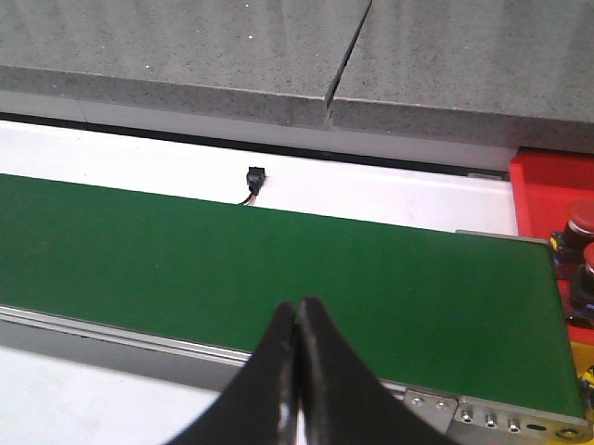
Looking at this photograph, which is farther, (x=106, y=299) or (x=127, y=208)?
(x=127, y=208)

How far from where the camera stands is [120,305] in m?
0.359

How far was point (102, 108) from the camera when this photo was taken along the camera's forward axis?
0.641 meters

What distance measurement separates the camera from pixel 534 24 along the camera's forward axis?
2.157ft

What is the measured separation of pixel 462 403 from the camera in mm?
293

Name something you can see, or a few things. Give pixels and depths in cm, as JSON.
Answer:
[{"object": "grey stone counter", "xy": [186, 46], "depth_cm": 64.3}, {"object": "red tray", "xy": [552, 190], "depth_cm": 53.2}, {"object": "metal rail", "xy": [186, 347], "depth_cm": 33.7}, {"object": "small black connector", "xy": [254, 176], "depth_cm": 55.8}, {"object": "belt", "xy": [232, 260], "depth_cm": 38.9}]

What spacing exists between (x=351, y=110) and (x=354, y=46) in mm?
147

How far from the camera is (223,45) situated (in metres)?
0.641

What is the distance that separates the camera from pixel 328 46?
0.629m

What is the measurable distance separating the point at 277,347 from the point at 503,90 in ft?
1.716

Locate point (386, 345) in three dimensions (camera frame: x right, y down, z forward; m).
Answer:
(0.065, 0.095, 0.325)

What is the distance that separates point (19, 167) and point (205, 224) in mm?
352

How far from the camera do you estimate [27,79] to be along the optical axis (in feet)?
2.062

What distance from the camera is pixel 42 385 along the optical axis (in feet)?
1.273

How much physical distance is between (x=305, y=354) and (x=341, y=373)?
0.012m

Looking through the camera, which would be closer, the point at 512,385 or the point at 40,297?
the point at 512,385

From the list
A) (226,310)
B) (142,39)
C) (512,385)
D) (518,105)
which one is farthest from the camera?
(142,39)

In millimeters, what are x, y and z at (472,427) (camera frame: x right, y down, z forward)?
(116, 141, 300)
